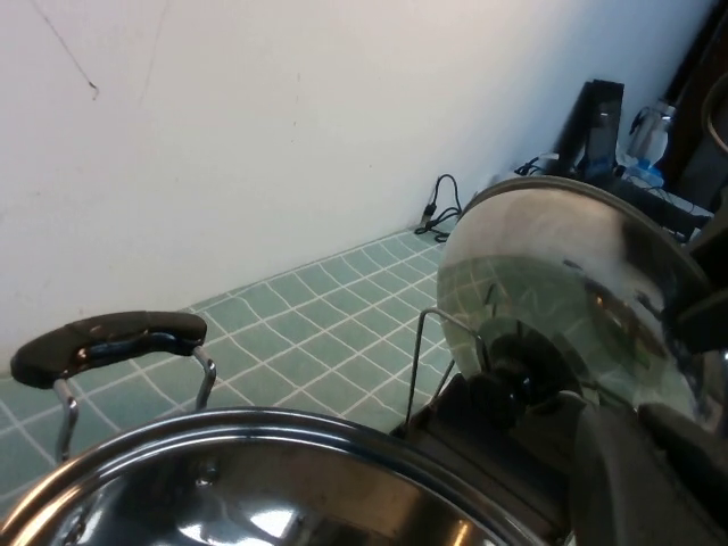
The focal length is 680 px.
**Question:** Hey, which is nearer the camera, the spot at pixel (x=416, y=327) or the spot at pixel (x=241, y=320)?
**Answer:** the spot at pixel (x=241, y=320)

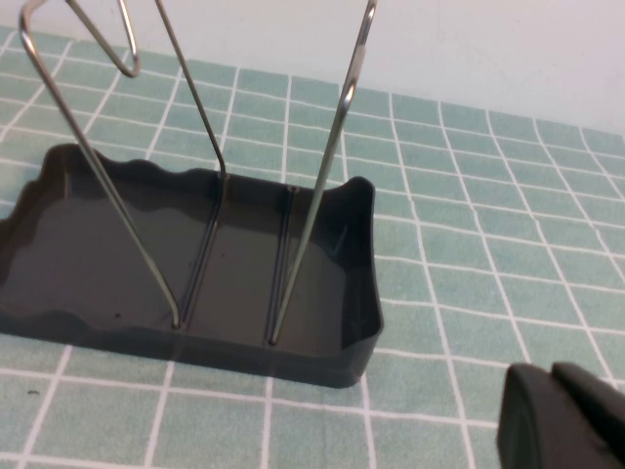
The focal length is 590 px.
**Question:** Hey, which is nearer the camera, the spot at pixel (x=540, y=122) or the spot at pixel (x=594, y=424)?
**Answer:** the spot at pixel (x=594, y=424)

